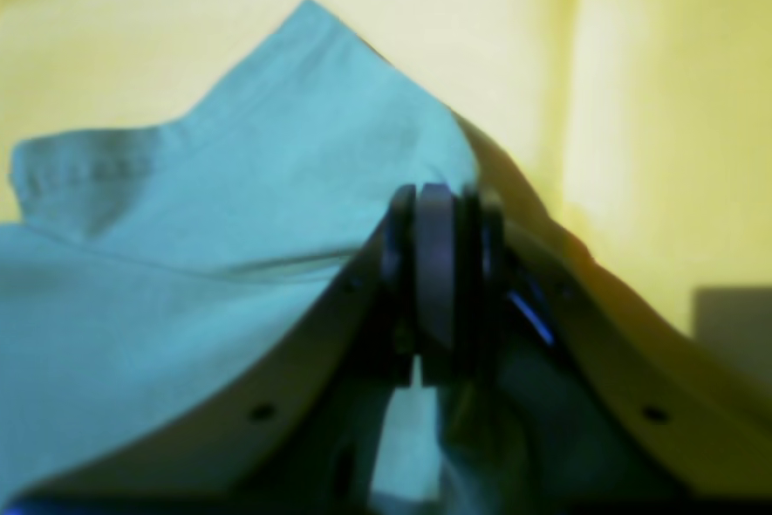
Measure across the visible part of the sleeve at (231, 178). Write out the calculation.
Actual size ≈ 12.4 cm
Edge pixels: (93, 248), (416, 85)
Size in the image = √((416 - 93)² + (248 - 85)²) = 362 px
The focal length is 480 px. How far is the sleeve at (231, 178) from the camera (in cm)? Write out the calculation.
Depth = focal length × actual size / size in the image = 480 × 12.4 / 362 = 16.4 cm
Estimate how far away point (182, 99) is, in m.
0.19
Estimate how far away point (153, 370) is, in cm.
15.3
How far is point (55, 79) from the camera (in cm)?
20.6
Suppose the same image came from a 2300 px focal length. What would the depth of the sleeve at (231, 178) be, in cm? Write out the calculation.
Depth = focal length × actual size / size in the image = 2300 × 12.4 / 362 = 78.8 cm
